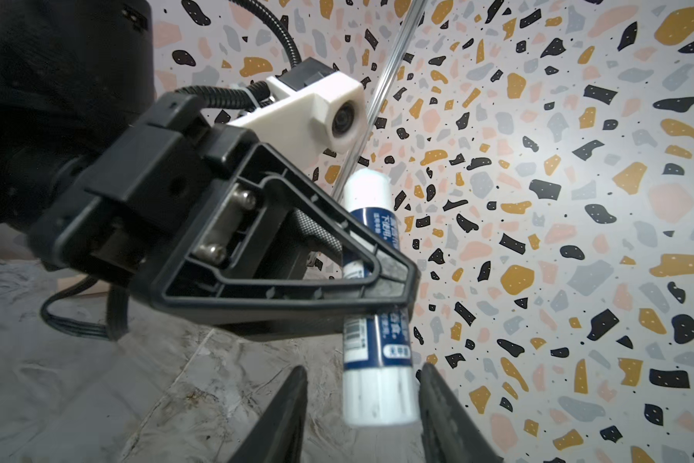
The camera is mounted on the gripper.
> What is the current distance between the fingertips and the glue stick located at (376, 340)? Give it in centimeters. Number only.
1.9
